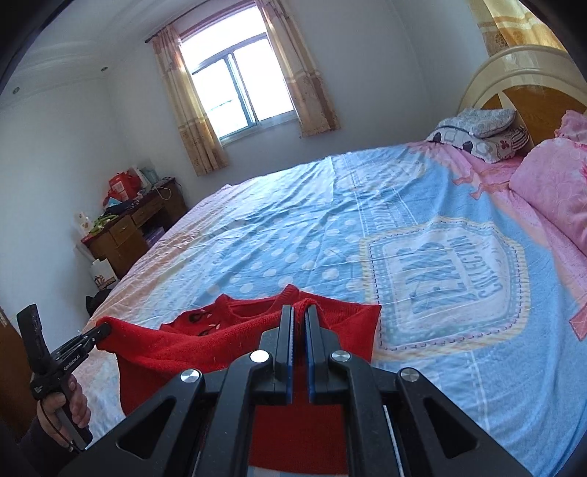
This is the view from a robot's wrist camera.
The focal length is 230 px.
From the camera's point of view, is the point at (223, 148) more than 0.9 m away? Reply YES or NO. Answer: YES
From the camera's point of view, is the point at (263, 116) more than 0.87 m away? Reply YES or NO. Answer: YES
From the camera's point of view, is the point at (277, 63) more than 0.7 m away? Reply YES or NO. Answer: YES
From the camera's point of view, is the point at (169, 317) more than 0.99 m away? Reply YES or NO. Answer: NO
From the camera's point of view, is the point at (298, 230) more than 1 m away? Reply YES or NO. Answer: NO
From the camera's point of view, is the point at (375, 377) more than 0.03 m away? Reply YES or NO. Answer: YES
